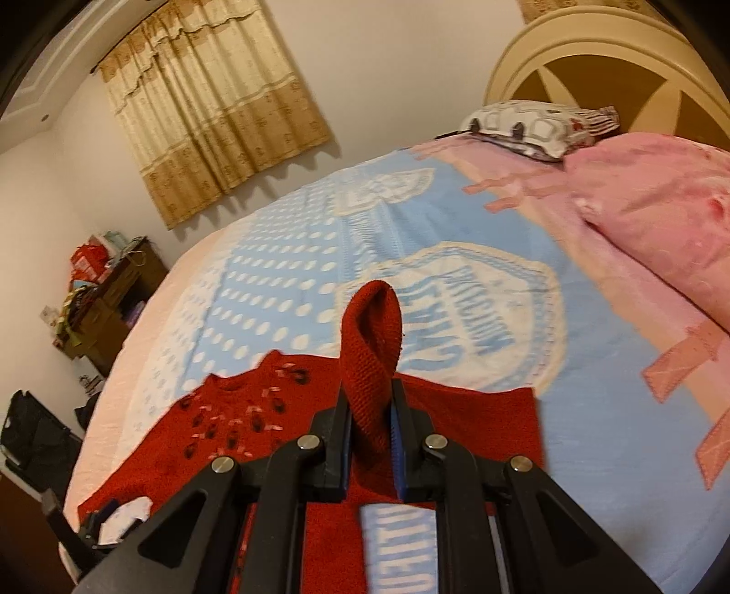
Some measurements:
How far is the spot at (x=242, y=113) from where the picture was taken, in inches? Estimated at 57.0 inches.
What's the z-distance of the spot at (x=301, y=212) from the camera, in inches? Approximately 35.2 inches.
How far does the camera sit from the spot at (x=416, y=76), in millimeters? The depth is 1435 millimeters.
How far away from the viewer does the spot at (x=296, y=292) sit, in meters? The camera is 0.540 meters from the spot at (x=296, y=292).
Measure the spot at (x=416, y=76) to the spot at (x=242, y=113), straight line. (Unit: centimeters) Estimated: 125.7 centimeters.
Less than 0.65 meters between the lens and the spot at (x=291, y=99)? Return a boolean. false
